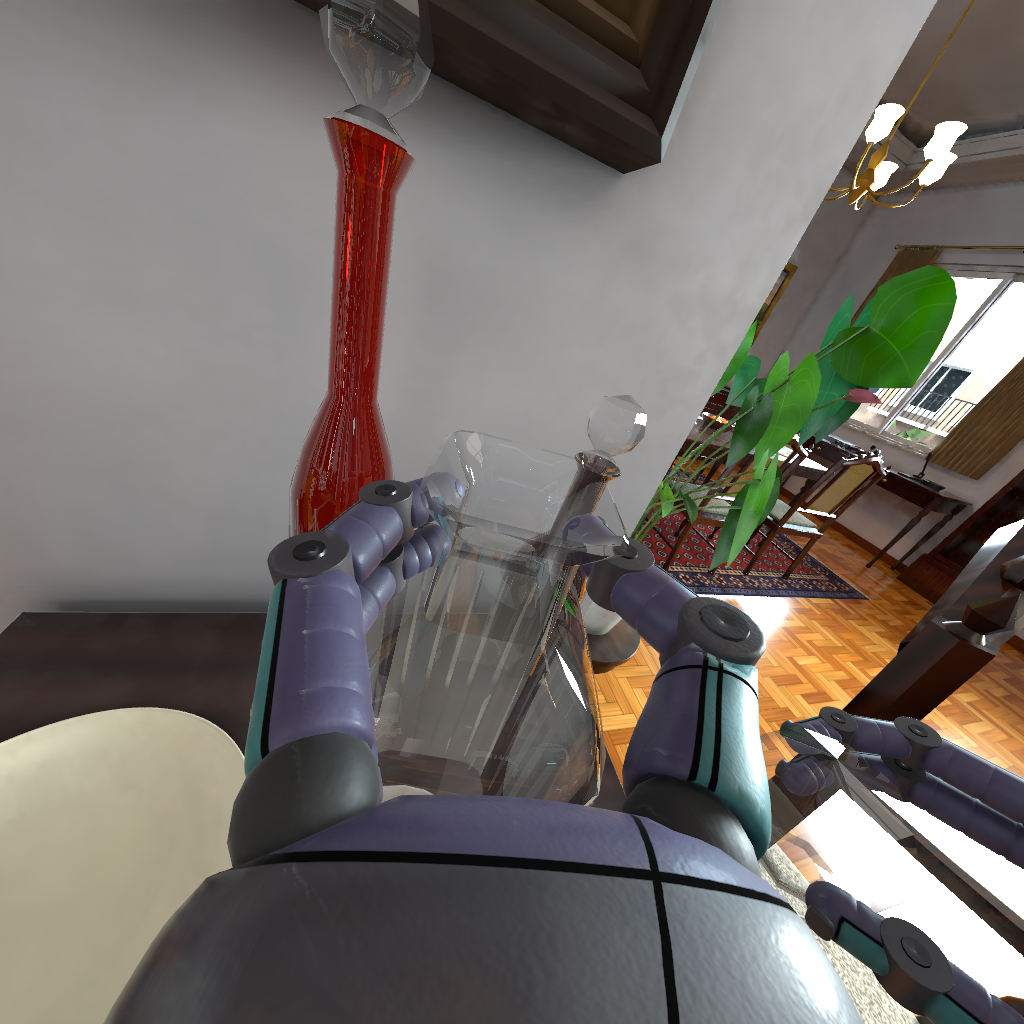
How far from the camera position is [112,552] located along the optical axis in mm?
329

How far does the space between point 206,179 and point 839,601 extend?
12.297ft

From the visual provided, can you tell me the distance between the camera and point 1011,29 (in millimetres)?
2349

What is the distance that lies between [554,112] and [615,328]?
147 mm

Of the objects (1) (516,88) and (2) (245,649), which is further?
(2) (245,649)

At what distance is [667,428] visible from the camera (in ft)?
1.305

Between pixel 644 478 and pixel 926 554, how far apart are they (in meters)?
4.601

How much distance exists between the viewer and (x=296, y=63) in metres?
0.200

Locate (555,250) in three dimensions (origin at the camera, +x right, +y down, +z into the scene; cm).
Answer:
(3.3, -19.7, 27.8)

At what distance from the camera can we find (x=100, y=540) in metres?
0.320

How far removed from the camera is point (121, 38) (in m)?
0.182

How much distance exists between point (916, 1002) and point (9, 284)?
1.590 feet

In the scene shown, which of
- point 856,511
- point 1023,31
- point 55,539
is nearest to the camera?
point 55,539

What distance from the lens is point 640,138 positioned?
0.214 meters

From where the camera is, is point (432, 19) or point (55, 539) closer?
point (432, 19)

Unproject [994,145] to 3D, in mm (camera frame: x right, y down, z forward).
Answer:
(3955, -3004, 3024)

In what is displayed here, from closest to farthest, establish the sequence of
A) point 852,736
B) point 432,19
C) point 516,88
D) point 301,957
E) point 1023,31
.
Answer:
point 301,957 → point 852,736 → point 432,19 → point 516,88 → point 1023,31

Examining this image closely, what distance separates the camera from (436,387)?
0.315 metres

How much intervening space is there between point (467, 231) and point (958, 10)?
15.232 feet

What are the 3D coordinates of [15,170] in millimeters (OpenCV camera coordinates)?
(-266, -183, 197)

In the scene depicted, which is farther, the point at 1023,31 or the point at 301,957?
the point at 1023,31

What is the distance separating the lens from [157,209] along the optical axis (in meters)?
0.218

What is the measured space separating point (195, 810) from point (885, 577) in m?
4.886
